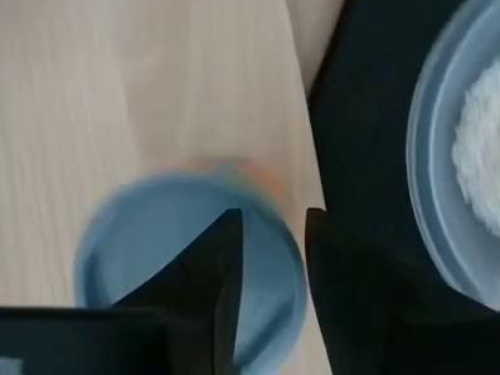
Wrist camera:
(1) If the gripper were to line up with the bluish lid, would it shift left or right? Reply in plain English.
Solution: The bluish lid lies to the gripper's left.
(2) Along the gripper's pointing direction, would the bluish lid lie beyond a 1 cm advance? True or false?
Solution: True
